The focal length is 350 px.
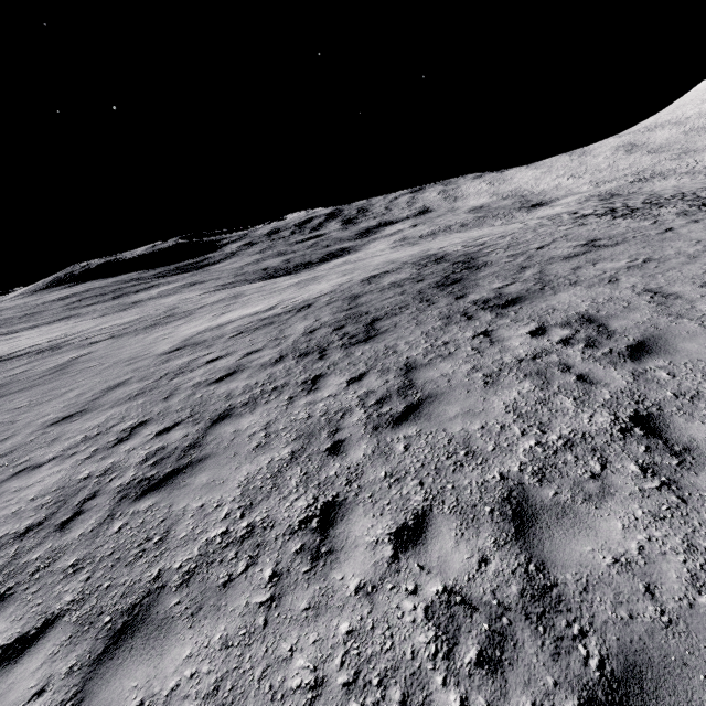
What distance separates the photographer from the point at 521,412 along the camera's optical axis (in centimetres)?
525

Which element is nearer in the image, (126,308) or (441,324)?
(441,324)

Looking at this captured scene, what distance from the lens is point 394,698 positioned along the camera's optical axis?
252cm

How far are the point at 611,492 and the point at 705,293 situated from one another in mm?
6865

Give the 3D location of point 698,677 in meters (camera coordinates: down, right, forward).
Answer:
(2.10, 2.23, 2.28)

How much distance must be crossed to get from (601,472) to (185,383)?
31.2 feet

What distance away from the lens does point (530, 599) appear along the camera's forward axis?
2.91 meters

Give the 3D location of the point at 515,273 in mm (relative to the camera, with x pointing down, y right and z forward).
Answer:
(-2968, 6039, 13102)

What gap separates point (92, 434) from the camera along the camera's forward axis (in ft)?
26.5

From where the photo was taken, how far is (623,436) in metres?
4.34

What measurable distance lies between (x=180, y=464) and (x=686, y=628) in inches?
251

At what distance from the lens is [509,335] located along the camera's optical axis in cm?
788

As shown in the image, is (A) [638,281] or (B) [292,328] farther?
(B) [292,328]

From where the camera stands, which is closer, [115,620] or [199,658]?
[199,658]

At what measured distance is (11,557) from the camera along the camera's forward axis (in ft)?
15.9

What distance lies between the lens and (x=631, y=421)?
14.9 feet

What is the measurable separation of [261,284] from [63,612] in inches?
1156

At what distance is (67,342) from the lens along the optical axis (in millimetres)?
20891

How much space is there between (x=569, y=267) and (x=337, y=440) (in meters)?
11.0

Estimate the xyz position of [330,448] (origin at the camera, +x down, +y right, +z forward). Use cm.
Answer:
(148, -35, 548)

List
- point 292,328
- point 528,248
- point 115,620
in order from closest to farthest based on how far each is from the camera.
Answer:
point 115,620, point 292,328, point 528,248

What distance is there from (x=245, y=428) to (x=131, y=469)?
203 centimetres

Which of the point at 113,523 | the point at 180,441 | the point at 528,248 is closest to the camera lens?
the point at 113,523
